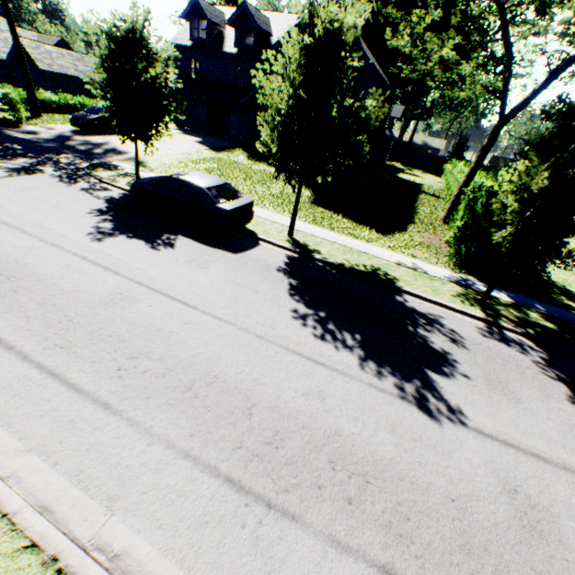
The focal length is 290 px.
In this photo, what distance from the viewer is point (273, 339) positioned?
629cm

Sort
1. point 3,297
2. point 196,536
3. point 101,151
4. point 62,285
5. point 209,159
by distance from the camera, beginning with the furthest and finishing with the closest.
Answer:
point 209,159, point 101,151, point 62,285, point 3,297, point 196,536

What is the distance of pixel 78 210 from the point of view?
10112 mm

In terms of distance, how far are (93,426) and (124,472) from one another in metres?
0.85

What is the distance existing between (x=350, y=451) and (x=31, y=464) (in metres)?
4.14

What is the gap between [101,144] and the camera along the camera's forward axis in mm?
19492

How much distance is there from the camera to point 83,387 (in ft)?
14.7

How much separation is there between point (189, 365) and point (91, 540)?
99.6 inches

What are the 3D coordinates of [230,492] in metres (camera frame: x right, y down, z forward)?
(-0.71, 2.55, 3.65)

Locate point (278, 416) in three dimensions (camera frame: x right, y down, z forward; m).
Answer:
(-0.15, 2.06, 4.70)

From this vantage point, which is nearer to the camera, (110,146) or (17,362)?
(17,362)

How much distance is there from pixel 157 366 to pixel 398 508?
13.8 feet

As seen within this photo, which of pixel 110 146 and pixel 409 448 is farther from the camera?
pixel 110 146

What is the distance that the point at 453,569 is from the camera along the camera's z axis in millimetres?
3417

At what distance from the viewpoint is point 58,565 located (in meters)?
2.76

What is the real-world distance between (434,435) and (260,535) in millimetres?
3237

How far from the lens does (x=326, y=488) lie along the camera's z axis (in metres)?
3.92

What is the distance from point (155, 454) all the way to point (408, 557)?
3.32 meters

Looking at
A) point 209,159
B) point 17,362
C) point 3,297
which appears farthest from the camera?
point 209,159

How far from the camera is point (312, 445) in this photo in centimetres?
439

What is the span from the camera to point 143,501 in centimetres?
341

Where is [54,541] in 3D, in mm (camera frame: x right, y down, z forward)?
(-2298, 2508, 2891)

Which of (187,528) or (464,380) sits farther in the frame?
(464,380)
